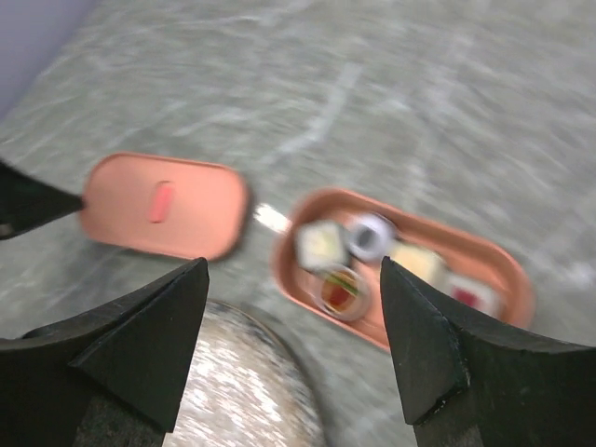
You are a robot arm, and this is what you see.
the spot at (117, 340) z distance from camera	7.9 cm
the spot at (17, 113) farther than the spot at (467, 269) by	25.9 cm
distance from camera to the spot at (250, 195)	38.5 cm
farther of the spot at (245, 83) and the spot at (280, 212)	the spot at (245, 83)
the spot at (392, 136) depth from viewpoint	35.9 cm
